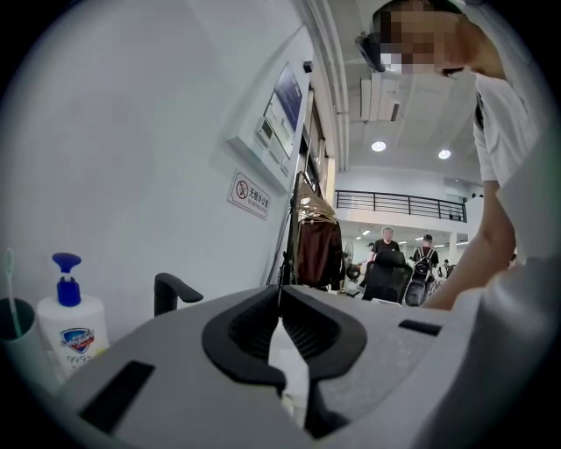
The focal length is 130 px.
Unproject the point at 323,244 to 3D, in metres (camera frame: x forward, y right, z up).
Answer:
(1.232, 0.427, -0.221)

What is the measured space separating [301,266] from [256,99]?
133.5cm

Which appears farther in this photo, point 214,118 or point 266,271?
point 266,271

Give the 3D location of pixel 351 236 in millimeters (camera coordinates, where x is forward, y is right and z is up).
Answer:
(5492, 3246, -672)

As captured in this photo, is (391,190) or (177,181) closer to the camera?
(177,181)

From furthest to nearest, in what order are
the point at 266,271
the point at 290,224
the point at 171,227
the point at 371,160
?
1. the point at 371,160
2. the point at 290,224
3. the point at 266,271
4. the point at 171,227

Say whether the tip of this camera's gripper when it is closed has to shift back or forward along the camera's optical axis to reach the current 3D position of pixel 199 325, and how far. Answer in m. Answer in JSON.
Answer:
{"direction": "back", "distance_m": 0.059}

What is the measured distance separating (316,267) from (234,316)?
1.270m

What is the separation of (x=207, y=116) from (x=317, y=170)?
267.7 cm

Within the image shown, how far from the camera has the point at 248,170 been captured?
47.2cm

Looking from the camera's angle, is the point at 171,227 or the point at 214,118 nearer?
the point at 171,227

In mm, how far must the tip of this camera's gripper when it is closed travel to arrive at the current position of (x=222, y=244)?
342

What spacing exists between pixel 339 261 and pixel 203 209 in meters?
1.162

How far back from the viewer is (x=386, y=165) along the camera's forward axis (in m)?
4.455

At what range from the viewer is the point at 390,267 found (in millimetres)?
1198

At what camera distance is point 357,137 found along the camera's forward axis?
4.003m

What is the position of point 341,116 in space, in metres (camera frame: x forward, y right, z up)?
(2.963, 1.779, 3.005)

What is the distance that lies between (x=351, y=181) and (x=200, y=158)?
19.703 ft

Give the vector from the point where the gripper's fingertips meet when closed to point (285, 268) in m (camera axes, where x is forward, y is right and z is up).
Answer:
(0.567, 0.026, -0.199)

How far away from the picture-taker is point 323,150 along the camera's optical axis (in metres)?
3.730

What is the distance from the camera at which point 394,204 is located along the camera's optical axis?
4.245 m

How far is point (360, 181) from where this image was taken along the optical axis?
4.916m

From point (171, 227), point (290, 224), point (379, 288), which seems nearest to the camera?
point (171, 227)

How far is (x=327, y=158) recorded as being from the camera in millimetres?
4569

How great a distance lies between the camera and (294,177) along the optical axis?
77.3 centimetres

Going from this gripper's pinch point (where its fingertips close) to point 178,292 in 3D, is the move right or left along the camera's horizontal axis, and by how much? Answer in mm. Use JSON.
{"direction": "left", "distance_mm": 139}

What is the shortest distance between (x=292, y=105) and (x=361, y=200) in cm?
532.1
